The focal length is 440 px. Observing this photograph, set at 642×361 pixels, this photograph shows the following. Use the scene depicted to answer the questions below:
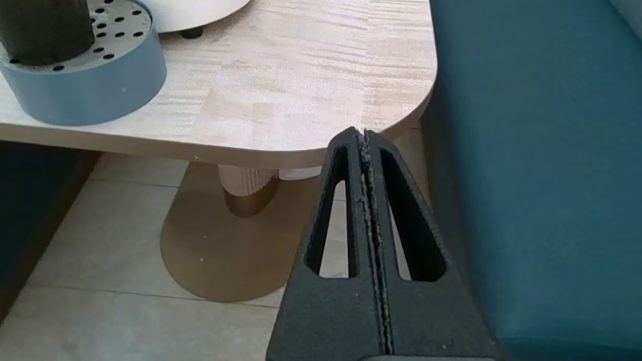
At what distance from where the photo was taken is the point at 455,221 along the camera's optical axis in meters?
0.753

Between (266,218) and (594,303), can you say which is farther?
(266,218)

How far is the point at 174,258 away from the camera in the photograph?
104.7 centimetres

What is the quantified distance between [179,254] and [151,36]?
31.15 inches

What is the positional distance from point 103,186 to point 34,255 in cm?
25.2

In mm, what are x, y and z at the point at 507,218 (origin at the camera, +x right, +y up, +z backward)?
(276, -56, -654)

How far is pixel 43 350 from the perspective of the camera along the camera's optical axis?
35.82 inches

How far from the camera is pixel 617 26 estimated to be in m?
1.024

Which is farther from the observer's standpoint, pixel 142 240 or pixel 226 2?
pixel 142 240

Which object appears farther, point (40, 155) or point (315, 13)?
point (40, 155)

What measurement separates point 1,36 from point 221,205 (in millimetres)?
867

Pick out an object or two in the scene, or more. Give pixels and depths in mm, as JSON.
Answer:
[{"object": "drip tray", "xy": [84, 80], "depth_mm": 310}, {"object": "table", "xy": [304, 66], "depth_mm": 395}]

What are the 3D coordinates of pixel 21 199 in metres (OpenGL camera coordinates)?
(-0.627, -0.039, -0.915)

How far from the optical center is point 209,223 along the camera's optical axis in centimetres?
111.2

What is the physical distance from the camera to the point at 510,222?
25.52 inches

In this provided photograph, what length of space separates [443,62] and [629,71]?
0.387 meters

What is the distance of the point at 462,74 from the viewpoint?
88.5 cm

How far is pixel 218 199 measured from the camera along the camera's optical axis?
45.70 inches
